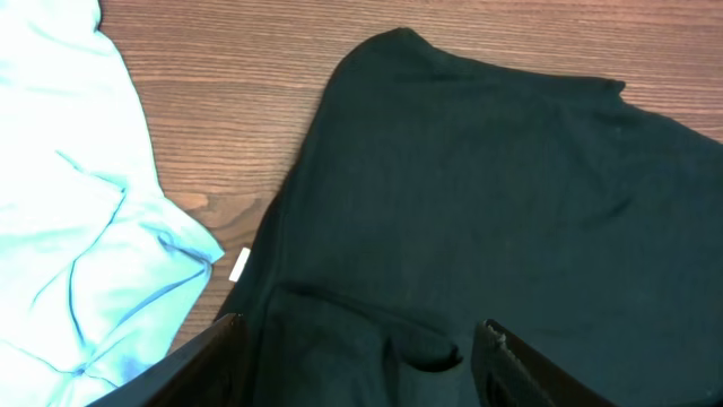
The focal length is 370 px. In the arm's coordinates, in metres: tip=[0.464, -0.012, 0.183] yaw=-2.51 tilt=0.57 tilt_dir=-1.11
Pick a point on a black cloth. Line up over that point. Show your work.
Black cloth: at (495, 197)
Where the gripper would land: (333, 274)
Offset right in the picture: about 0.130 m
Offset up in the picture: about 0.062 m
Picture right, in the arm's axes = (cos(yaw), sin(yaw)) = (cos(-2.51), sin(-2.51)) = (-0.807, -0.590)
Picture up, in the arm's axes = (-sin(yaw), cos(yaw)) = (0.590, -0.807)
Move = offset right * picture right + offset up * picture up = 0.130 * (-0.807, -0.590) + 0.062 * (0.590, -0.807) = (-0.068, -0.127) m
Goal = tip + move = (0.464, -0.012) + (-0.068, -0.127) = (0.396, -0.139) m
Length of the move = sqrt((-0.068)^2 + (-0.127)^2) = 0.144 m
Lined up already (within 0.02 m)? 0.144 >= 0.02, so no
